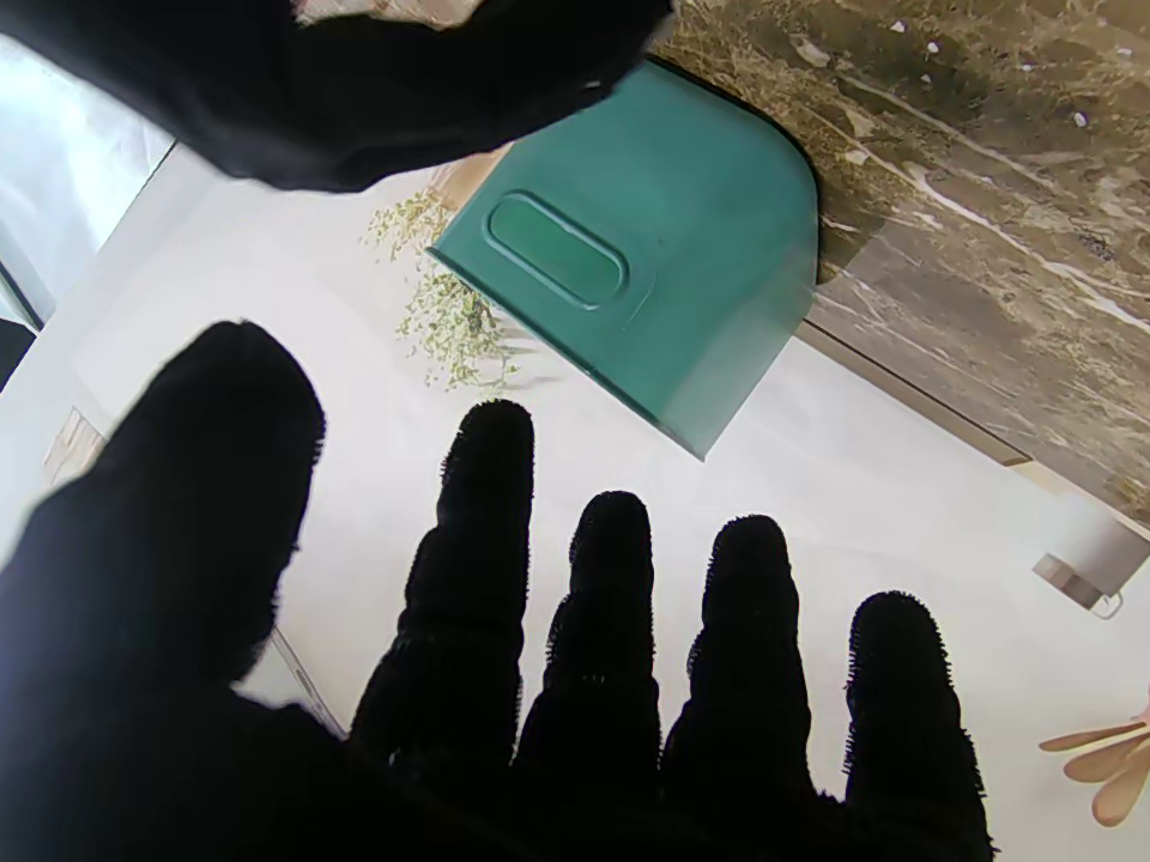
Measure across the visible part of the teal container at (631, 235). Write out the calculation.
Actual size ≈ 14.3 cm
Edge pixels: (565, 355), (751, 112)
Size in pixels = √((751 − 565)² + (355 − 112)²) = 306 px
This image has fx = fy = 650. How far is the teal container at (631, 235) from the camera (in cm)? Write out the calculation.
Distance = focal length × actual size / size in pixels = 650 × 14.3 / 306 = 30.4 cm
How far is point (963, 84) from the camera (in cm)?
20.6
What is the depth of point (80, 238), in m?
1.637
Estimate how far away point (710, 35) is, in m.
0.277
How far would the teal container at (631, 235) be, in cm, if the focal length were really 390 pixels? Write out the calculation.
Distance = focal length × actual size / size in pixels = 390 × 14.3 / 306 = 18.2 cm
